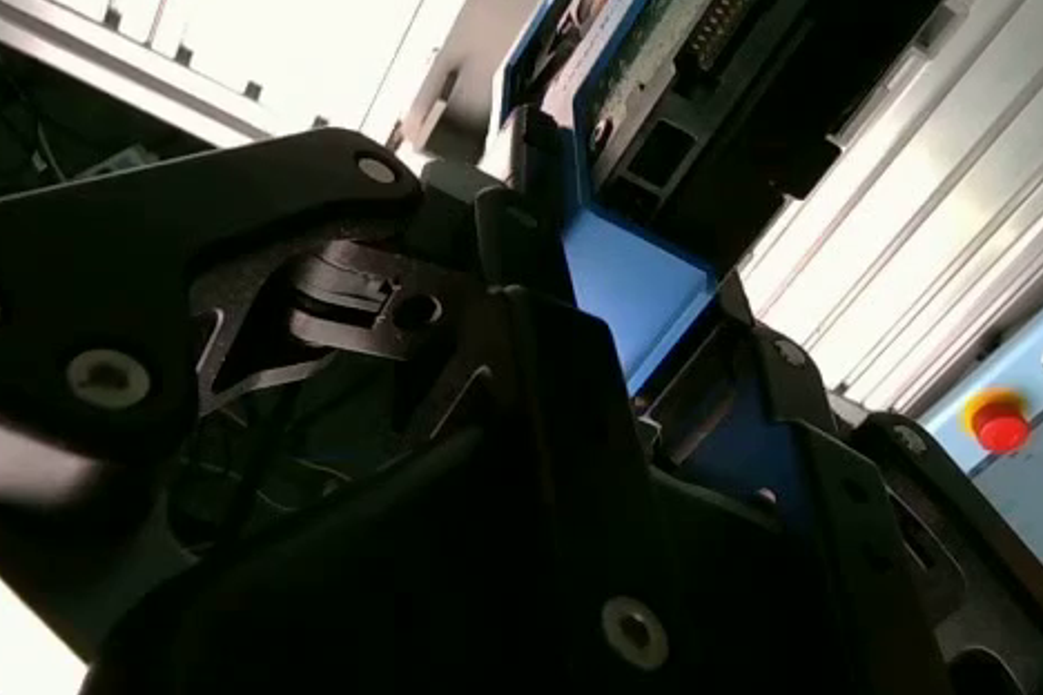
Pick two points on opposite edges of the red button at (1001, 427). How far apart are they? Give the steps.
Real size ~ 3.0 cm
Edges: (989, 403), (1013, 451)
Size in pixels = sqrt((1013 - 989)**2 + (451 - 403)**2) = 54 px
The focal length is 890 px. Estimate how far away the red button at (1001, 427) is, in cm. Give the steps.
Depth = focal length * real size / size in pixels = 890 * 3.0 / 54 = 49.4 cm
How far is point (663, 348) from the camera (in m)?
0.13
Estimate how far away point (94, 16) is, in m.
0.46
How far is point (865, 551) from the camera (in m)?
0.09
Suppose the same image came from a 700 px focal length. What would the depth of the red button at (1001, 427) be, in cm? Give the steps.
Depth = focal length * real size / size in pixels = 700 * 3.0 / 54 = 38.9 cm
